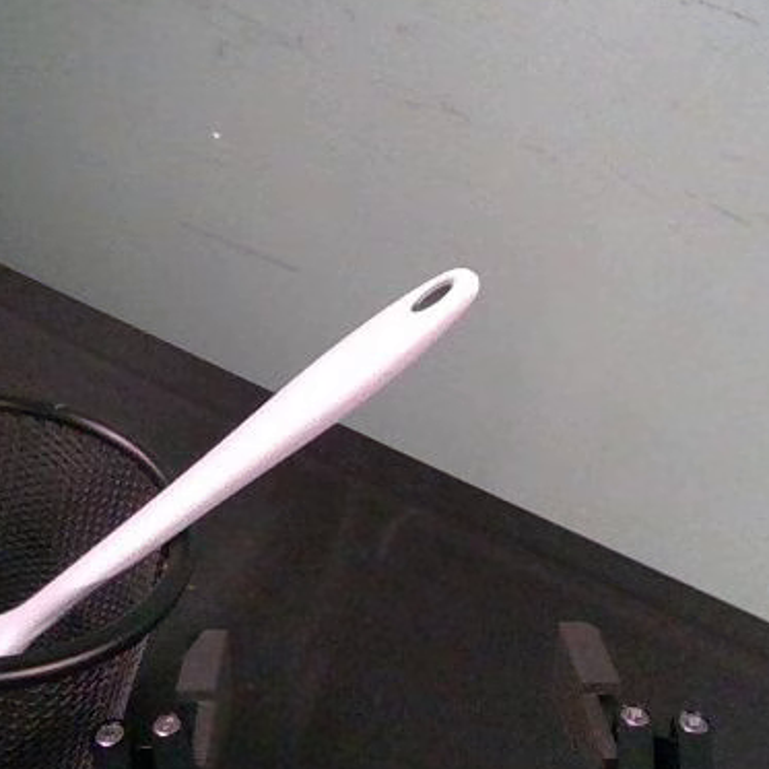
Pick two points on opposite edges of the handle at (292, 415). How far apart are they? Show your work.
Actual size ≈ 12.9 cm
Edges: (24, 617), (477, 277)
Apparent size = sqrt((477 - 24)^2 + (617 - 277)^2) = 566 px
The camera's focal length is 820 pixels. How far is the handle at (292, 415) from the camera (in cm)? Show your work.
Distance = focal length * actual size / apparent size = 820 * 12.9 / 566 = 18.7 cm
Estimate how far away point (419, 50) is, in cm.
65.1
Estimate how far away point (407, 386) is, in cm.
76.1
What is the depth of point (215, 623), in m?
0.31
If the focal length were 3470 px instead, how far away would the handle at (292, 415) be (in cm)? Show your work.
Distance = focal length * actual size / apparent size = 3470 * 12.9 / 566 = 79.1 cm
